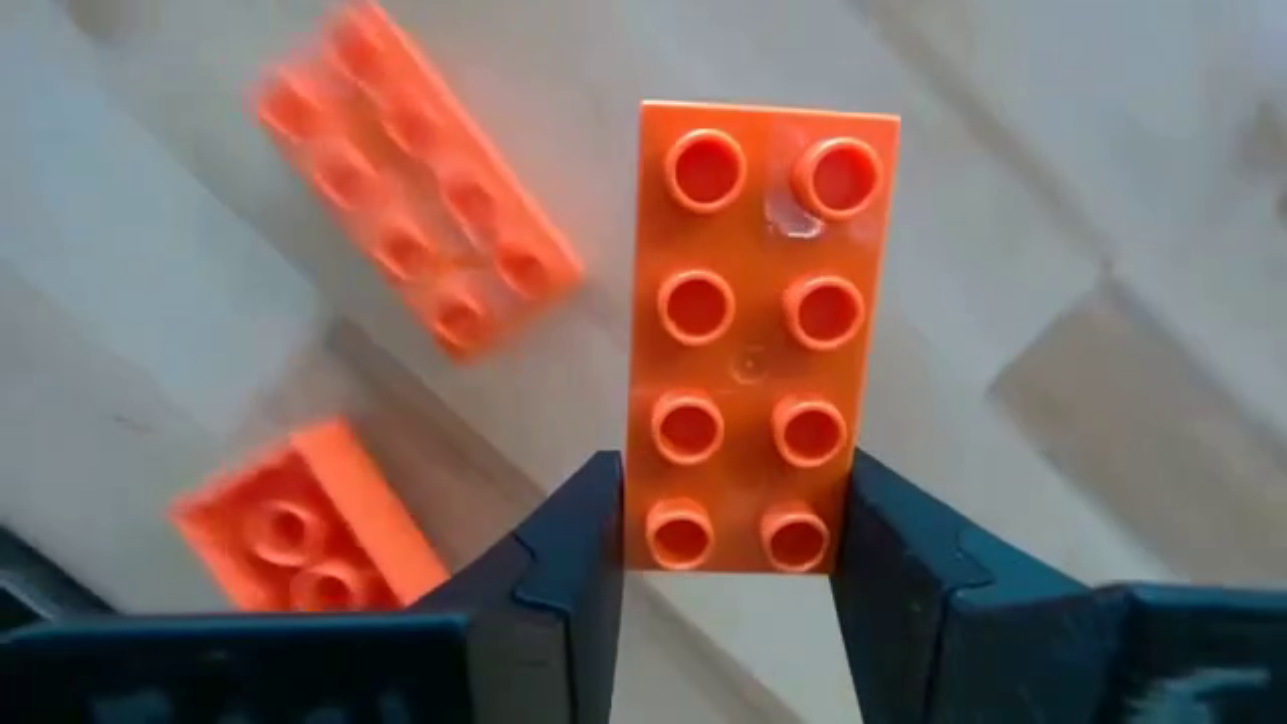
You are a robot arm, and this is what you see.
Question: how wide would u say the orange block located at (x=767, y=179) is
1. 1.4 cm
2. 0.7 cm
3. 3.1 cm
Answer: 3. 3.1 cm

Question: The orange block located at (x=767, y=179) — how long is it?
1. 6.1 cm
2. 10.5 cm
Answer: 1. 6.1 cm

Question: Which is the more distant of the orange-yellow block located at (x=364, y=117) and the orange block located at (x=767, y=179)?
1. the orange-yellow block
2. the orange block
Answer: 1. the orange-yellow block

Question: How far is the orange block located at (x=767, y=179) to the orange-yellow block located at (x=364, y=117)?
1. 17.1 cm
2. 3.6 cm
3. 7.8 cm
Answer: 3. 7.8 cm

